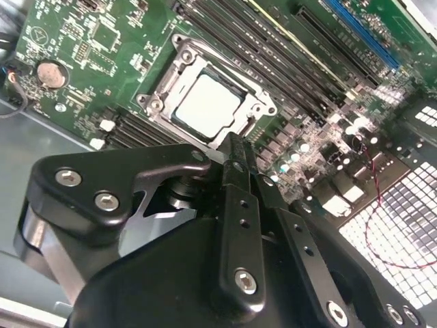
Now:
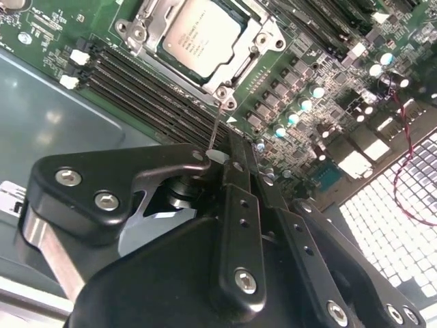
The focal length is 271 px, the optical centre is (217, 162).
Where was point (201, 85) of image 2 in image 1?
[207, 143]
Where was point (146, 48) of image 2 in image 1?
[162, 115]
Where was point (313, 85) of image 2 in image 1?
[300, 140]
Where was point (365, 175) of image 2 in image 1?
[345, 214]
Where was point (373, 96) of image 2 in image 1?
[349, 148]
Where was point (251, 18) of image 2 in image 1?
[248, 92]
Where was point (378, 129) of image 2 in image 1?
[355, 175]
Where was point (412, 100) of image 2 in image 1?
[381, 153]
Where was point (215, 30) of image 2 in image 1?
[219, 102]
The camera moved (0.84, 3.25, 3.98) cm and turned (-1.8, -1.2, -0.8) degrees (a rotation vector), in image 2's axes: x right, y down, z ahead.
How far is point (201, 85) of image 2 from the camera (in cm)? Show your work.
Match in image 1: (207, 143)
Lens distortion: small
Without the rotation = (207, 143) rotated by (1.8, 1.2, 0.8) degrees = (213, 134)
Disparity in y = 134 - 85 = 49 px
Pixels from centre = 134 - 162 = -28 px
Depth = (focal length × move down - pixels from centre × move ahead) / disparity = (271 × 3.25 - (-28) × 3.98) / 49 = (880.75 - (-111.44)) / 49 = 992.19 / 49 = 20.2 cm
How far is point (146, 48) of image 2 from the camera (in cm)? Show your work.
Match in image 1: (162, 115)
Lens distortion: small
Without the rotation = (162, 115) rotated by (1.8, 1.2, 0.8) degrees = (168, 106)
Disparity in y = 106 - 48 = 58 px
Pixels from centre = 106 - 162 = -56 px
Depth = (focal length × move down - pixels from centre × move ahead) / disparity = (271 × 3.25 - (-56) × 3.98) / 58 = (880.75 - (-222.88)) / 58 = 1103.63 / 58 = 19.0 cm
